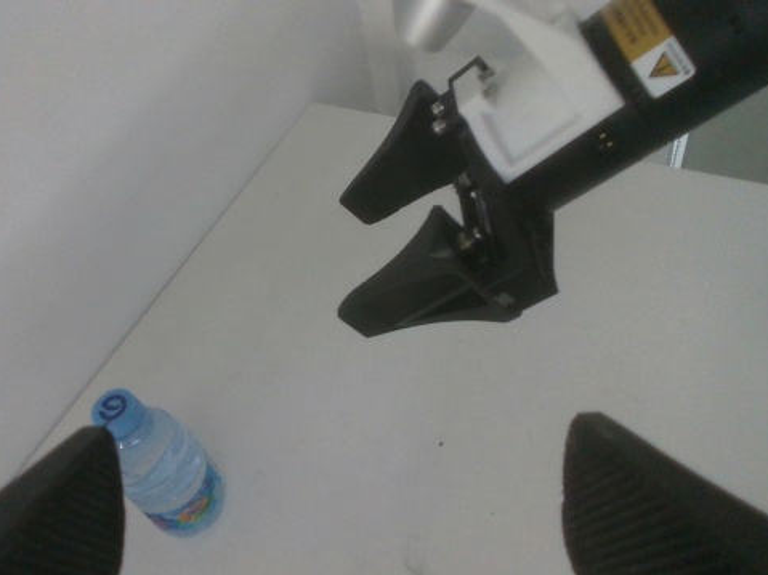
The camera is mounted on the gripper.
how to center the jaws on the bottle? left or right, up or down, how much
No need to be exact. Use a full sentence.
In the wrist camera view, aligning the jaws with the bottle takes a move of 113 millimeters to the left and 240 millimeters down.
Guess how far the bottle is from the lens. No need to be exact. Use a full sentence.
From where the picture was taken, the bottle is about 507 millimeters away.
